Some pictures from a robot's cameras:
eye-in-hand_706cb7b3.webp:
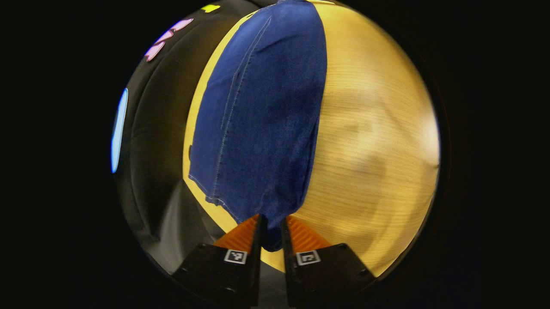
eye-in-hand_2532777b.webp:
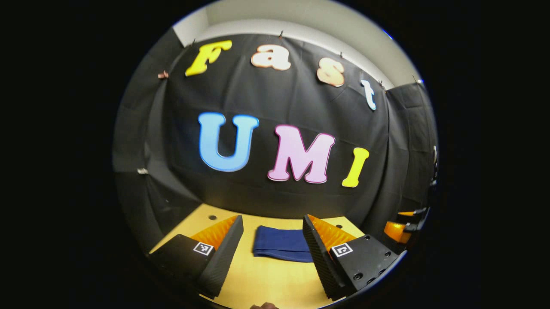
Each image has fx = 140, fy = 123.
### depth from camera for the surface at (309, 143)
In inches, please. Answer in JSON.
{"answer_in": 26.4}

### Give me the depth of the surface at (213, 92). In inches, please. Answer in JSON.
{"answer_in": 21.1}

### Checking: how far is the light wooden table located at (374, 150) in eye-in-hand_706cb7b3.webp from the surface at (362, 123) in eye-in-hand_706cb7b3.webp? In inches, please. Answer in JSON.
{"answer_in": 1.0}

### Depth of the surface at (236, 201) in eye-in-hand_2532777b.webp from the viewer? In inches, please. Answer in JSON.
{"answer_in": 28.6}

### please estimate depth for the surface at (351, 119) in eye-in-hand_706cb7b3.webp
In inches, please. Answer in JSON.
{"answer_in": 3.7}

